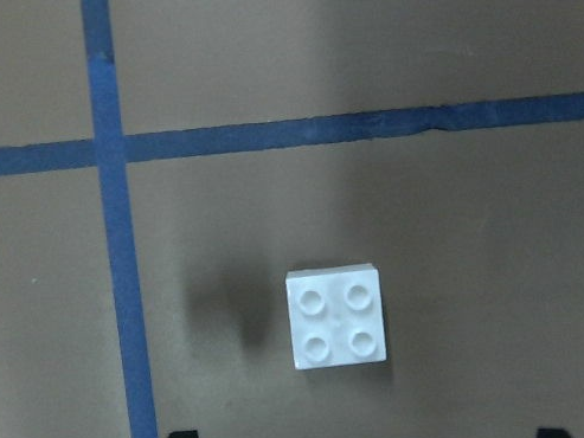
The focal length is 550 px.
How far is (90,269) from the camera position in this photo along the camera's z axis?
0.657ft

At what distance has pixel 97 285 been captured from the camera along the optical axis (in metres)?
0.200

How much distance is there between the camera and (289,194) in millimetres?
198

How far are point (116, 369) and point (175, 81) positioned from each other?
4.15 inches

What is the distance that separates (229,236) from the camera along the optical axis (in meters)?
0.199

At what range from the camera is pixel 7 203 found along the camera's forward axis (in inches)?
7.92

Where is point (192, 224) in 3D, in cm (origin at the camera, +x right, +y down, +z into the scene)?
(-3.5, 0.2, 19.9)

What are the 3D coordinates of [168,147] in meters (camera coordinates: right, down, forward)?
(-0.044, -0.025, 0.199)

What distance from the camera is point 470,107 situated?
0.194m

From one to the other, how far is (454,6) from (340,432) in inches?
6.27

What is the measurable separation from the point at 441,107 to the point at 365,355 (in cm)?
9.1

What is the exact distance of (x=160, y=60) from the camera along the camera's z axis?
19.8 cm

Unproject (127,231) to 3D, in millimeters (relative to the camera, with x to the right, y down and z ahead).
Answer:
(-58, 5, 199)

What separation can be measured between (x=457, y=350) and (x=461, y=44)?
11.1cm

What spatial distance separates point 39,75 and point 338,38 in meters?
0.106

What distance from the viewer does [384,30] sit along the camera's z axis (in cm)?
19.5

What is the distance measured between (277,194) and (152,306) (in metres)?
0.060

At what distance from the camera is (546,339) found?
0.639ft
